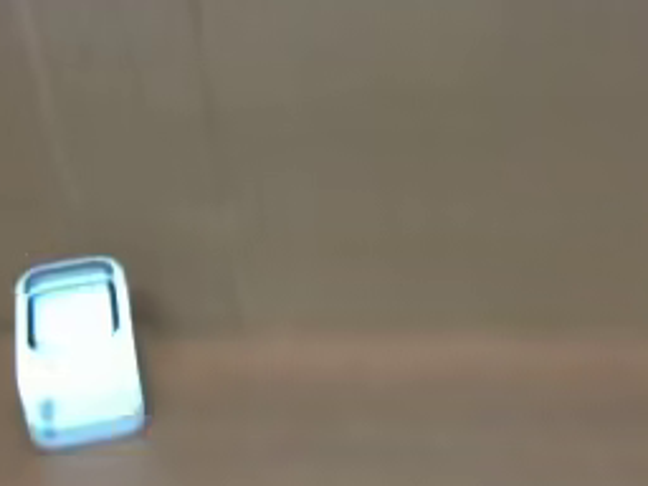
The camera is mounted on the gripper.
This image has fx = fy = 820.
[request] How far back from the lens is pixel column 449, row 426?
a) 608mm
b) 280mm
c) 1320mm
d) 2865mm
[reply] a
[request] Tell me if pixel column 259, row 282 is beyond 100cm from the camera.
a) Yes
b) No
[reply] b
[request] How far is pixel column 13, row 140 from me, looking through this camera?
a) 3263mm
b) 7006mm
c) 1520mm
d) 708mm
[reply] d
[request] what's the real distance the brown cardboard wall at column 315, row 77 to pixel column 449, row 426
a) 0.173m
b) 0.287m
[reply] b
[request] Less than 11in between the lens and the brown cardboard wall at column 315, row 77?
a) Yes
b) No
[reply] b
